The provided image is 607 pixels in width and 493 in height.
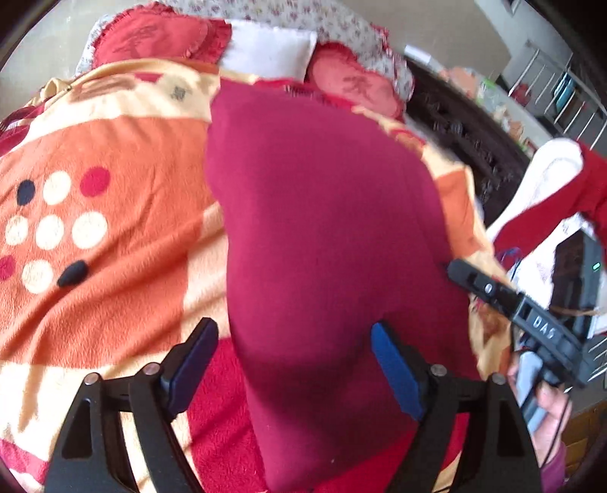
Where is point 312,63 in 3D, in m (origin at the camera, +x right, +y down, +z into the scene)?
(0.062, -0.644, 0.563)

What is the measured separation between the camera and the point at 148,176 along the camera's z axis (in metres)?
0.151

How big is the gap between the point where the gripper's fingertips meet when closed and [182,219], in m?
0.107

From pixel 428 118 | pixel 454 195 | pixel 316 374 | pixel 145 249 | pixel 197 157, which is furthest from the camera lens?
pixel 428 118

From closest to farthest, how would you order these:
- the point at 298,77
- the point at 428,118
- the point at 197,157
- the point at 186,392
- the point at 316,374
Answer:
the point at 186,392 → the point at 316,374 → the point at 197,157 → the point at 298,77 → the point at 428,118

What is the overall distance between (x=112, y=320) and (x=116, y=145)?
0.149m

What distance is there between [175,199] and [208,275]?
6.4 centimetres

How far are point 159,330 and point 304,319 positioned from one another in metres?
0.099

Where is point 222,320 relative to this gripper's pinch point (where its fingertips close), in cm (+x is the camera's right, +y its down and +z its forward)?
(-4.8, 0.8, 2.1)

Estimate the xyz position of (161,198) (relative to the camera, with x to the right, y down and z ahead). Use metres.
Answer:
(-0.100, -0.047, 0.153)

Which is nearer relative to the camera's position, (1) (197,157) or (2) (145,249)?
(2) (145,249)

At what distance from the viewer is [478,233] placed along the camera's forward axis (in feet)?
1.337

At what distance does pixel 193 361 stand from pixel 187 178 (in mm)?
139

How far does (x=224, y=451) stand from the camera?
4.08 inches

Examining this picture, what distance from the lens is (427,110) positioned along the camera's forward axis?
0.864 metres

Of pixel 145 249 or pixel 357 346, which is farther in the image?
pixel 145 249

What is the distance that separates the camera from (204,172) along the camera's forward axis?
16.2cm

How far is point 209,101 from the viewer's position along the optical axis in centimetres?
23.9

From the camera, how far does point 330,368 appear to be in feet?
0.344

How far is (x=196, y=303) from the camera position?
0.147 m

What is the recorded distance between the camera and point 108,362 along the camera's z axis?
4.27 inches

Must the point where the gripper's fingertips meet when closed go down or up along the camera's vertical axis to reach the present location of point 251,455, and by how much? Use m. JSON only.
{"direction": "down", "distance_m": 0.091}

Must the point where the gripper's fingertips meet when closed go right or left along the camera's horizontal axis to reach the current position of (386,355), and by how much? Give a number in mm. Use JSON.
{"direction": "right", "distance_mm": 42}

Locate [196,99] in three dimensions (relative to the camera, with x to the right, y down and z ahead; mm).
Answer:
(-123, -203, 225)

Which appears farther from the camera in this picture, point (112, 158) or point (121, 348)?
point (112, 158)

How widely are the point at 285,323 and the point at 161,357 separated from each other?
93 millimetres

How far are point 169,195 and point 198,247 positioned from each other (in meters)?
0.048
